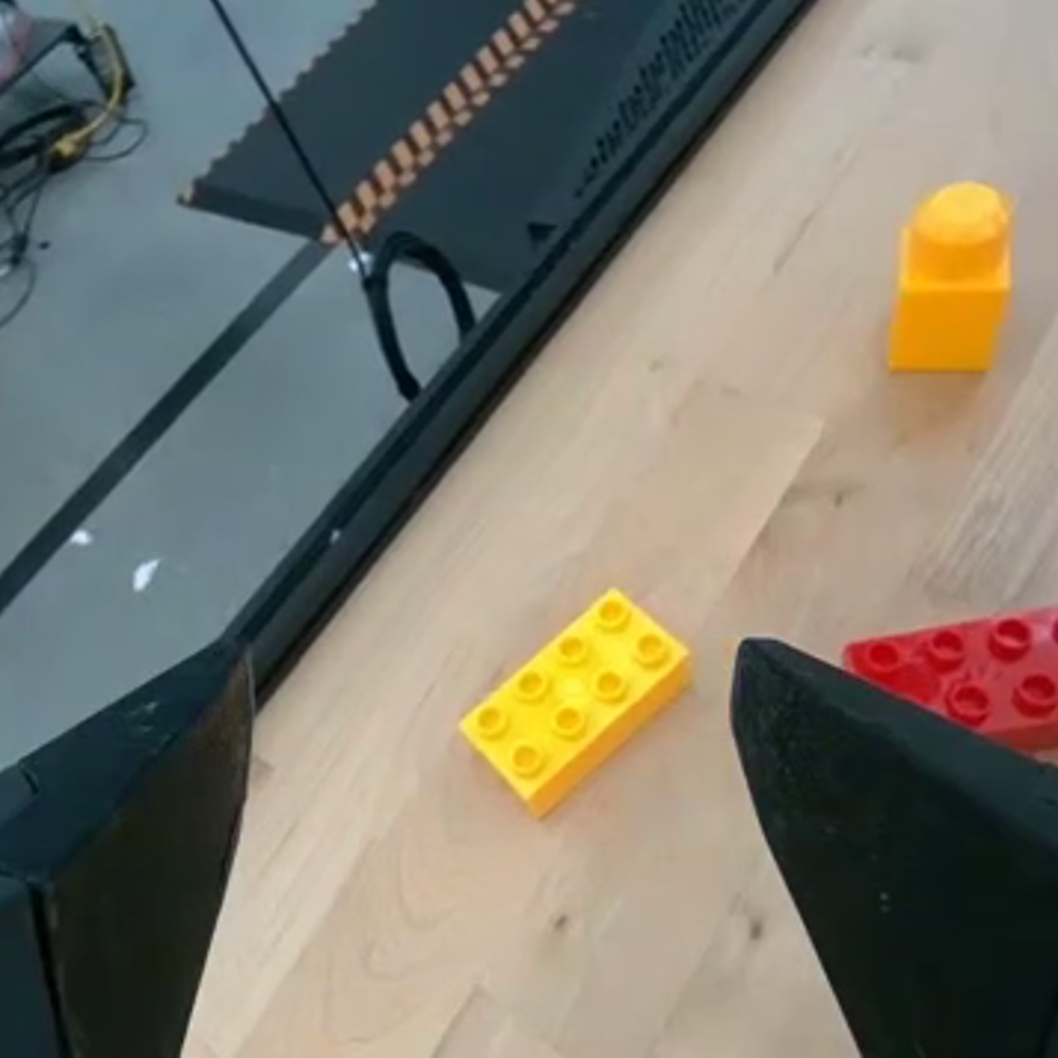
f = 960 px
Operator: Tap the yellow block at (573,697) on its side nearest the orange block at (949,280). Does it scoot right or left as the camera sees it?
Robot: Left.
Operator: In standard pixel coordinates, does the yellow block at (573,697) have a smaller x-coordinate than the red block at (1003,674)?
Robot: Yes.
Operator: If the red block at (1003,674) were slid sideways to the farther side edge of the photo, which edge would it reach, right or left?
Robot: Left.
Operator: Would someone who claims the orange block at (949,280) lies right of the image centre be mistaken?
Robot: No.
